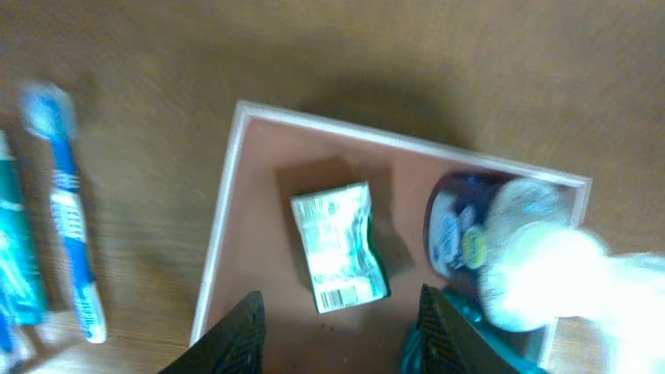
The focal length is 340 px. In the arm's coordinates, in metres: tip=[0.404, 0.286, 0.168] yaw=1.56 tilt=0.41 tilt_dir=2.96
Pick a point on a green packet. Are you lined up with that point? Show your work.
Green packet: at (330, 212)
Spot straight below the gripper: (314, 231)
Gap right in the image ≈ 0.011 m
Gap up in the image ≈ 0.013 m
Image right, in the arm's axes = (cos(yaw), sin(yaw)) = (cos(1.56), sin(1.56)) = (0.011, 1.000)
Image up, in the arm's axes = (-sin(yaw), cos(yaw)) = (-1.000, 0.011)
Move = gap right · image right + gap up · image up = 0.011 · (0.011, 1.000) + 0.013 · (-1.000, 0.011) = (-0.013, 0.011) m
Target = tip + move = (0.404, 0.286) + (-0.013, 0.011) = (0.391, 0.297) m
Length of the move = √((-0.013)² + 0.011²) = 0.017 m
Lined up (within 0.02 m)? 0.017 < 0.02, so yes
